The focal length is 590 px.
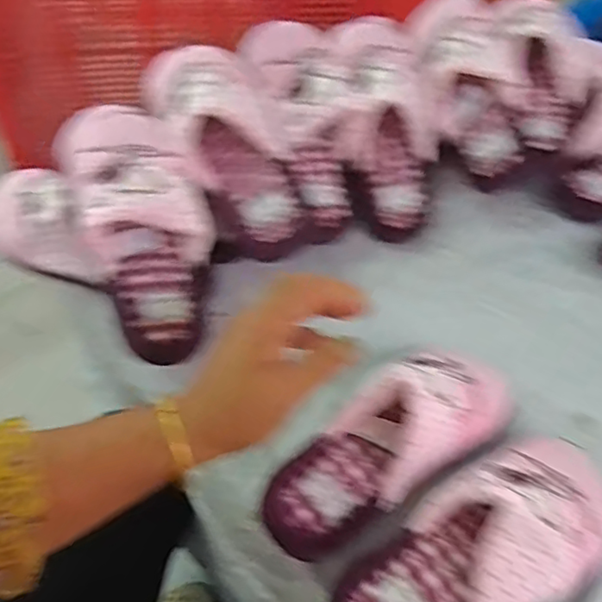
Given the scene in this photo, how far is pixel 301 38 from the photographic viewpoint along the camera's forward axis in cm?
65.3

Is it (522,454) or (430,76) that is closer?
(522,454)

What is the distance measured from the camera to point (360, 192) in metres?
0.636

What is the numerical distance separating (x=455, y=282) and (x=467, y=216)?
0.079m

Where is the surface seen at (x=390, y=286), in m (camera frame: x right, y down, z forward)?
(0.092, -0.014, 0.614)

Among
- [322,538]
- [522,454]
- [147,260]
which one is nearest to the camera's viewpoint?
[322,538]

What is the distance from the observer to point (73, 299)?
1.157m

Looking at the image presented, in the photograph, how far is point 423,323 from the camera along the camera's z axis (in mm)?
607

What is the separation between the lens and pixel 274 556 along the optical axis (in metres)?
0.443

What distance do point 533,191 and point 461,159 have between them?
90 mm

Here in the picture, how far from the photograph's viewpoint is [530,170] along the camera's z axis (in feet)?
2.198

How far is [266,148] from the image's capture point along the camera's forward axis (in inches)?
21.91

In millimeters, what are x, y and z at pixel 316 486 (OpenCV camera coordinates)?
(12, 135, 422)

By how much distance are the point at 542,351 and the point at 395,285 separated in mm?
159

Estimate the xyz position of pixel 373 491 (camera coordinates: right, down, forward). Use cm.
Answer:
(5.4, 14.1, 42.9)

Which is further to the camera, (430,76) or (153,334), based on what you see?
(430,76)

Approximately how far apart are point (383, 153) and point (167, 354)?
31.6cm

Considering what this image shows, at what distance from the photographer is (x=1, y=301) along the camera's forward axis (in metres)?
1.121

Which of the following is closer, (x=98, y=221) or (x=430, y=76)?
(x=98, y=221)

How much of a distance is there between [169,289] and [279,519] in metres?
0.215

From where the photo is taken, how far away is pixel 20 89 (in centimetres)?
144.4

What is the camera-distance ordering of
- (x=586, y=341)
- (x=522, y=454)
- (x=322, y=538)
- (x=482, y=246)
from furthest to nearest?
1. (x=482, y=246)
2. (x=586, y=341)
3. (x=522, y=454)
4. (x=322, y=538)

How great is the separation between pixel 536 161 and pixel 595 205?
0.078 meters
